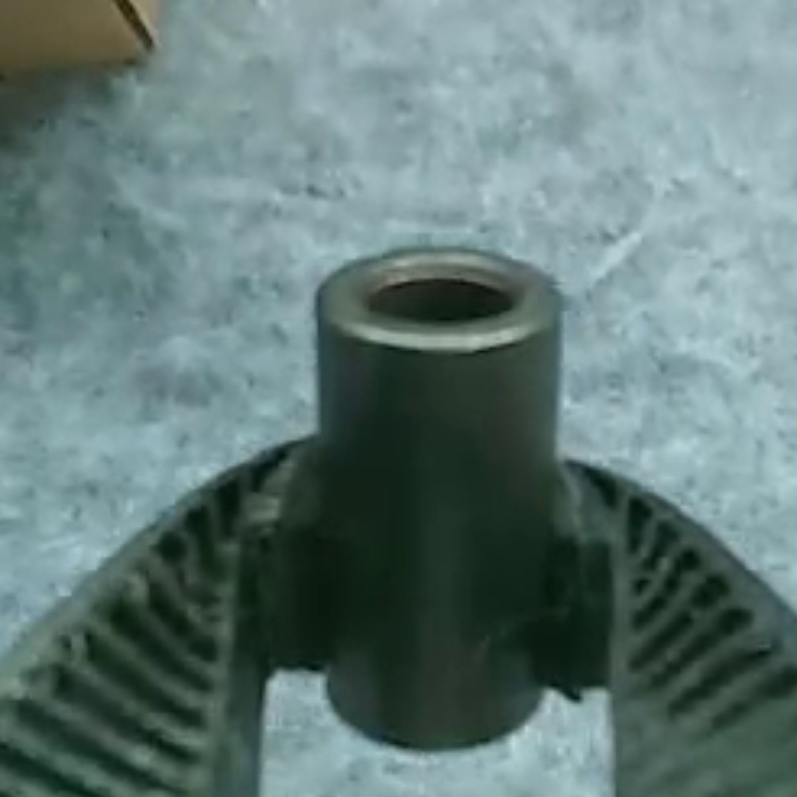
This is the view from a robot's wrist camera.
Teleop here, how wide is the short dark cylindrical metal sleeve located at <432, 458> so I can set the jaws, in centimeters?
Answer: Somewhere near 1.9 cm.
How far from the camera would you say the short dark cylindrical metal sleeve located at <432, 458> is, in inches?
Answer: Somewhere near 4.1 in.
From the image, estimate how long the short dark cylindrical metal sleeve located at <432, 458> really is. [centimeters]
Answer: It comes to about 3.8 cm.
